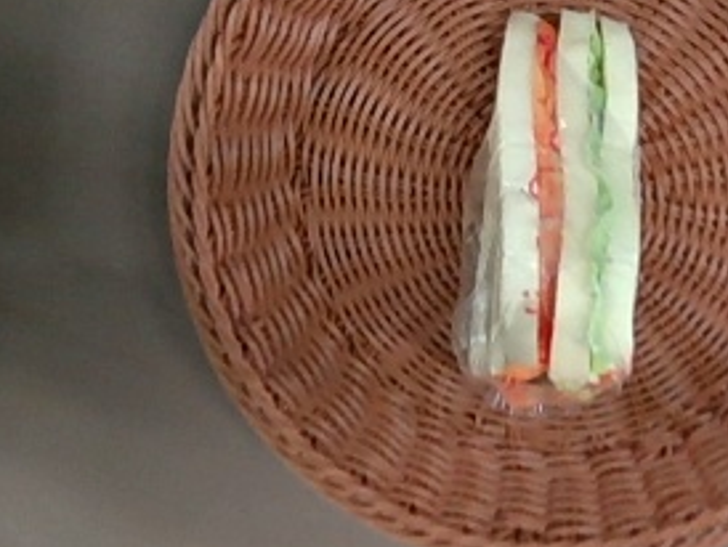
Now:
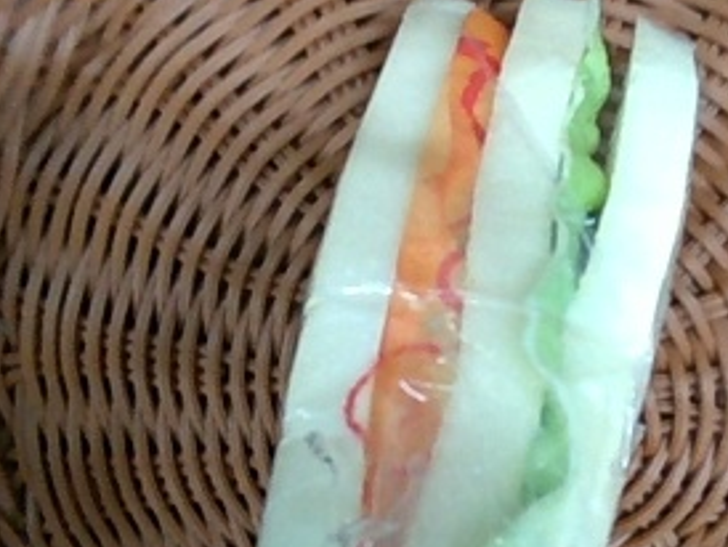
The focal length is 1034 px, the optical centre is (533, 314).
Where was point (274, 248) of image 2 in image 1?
[436, 128]
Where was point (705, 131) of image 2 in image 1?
[643, 63]
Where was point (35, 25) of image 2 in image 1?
[320, 25]
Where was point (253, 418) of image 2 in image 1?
[427, 214]
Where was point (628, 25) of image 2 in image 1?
[602, 13]
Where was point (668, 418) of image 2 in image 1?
hidden
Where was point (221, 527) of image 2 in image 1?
[411, 271]
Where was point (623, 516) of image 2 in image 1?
hidden
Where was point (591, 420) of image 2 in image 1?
[580, 184]
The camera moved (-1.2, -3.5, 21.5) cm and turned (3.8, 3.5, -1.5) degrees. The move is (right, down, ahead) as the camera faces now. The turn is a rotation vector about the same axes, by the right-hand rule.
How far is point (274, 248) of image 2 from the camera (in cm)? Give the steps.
Same point in image 1: (436, 128)
Lens distortion: small
Without the rotation = (436, 128) rotated by (-3.8, -3.5, 1.5) degrees = (377, 194)
Parallax in x = 377 − 274 = 103 px
Pixels from centre = 377 − 533 = -156 px
Depth = (focal length × move right − pixels from centre × move ahead) ÷ parallax = (1034 × (-1.2) − (-156) × 21.5) ÷ 103 = (-1240.8 − (-3354)) ÷ 103 = 2113.2 ÷ 103 = 20.5 cm
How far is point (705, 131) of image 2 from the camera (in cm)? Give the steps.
Same point in image 1: (643, 63)
Lens distortion: small
Without the rotation = (643, 63) rotated by (-3.8, -3.5, 1.5) degrees = (584, 138)
Parallax in x = 584 − 705 = -121 px
Pixels from centre = 584 − 533 = 51 px
Depth = (focal length × move right − pixels from centre × move ahead) ÷ parallax = (1034 × (-1.2) − 51 × 21.5) ÷ (-121) = (-1240.8 − 1096.5) ÷ (-121) = -2337.3 ÷ (-121) = 19.3 cm
